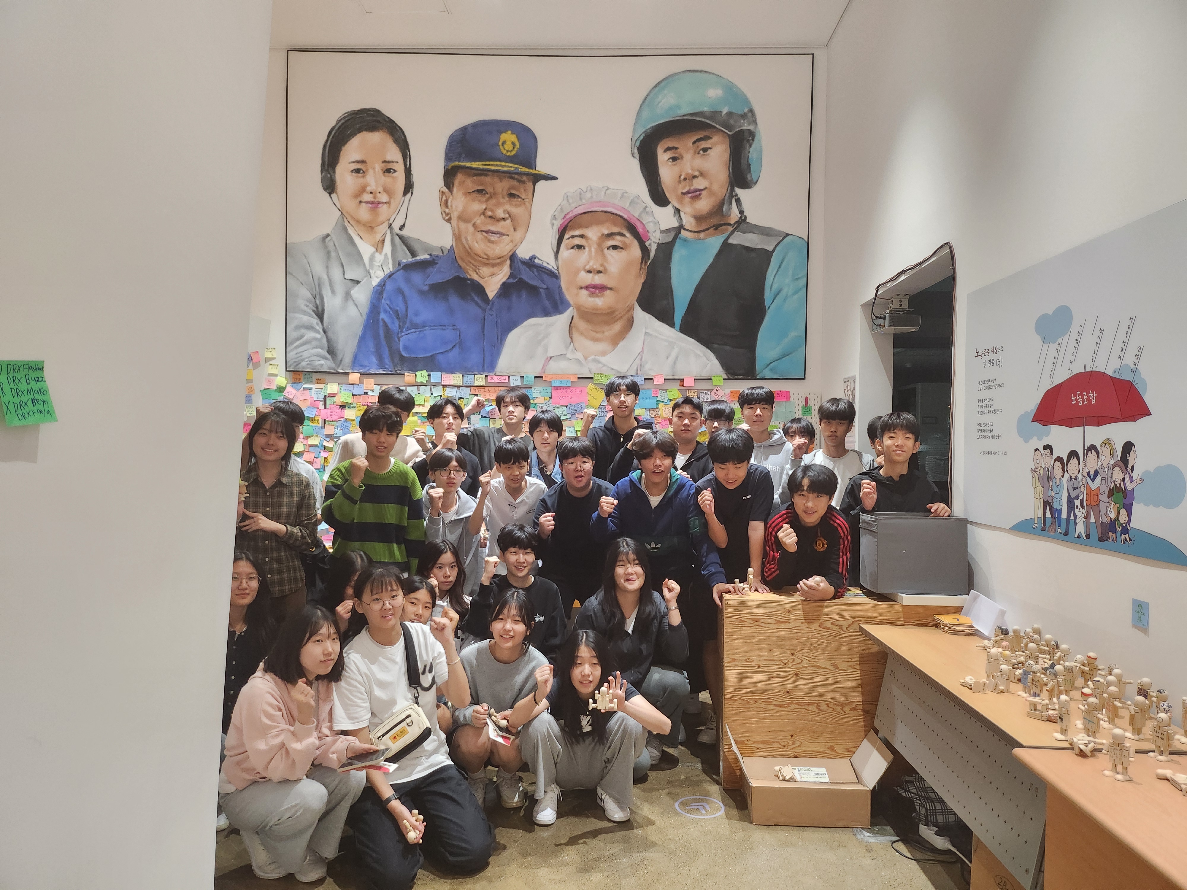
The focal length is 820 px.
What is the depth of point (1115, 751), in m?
1.877
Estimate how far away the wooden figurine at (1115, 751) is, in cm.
190.0
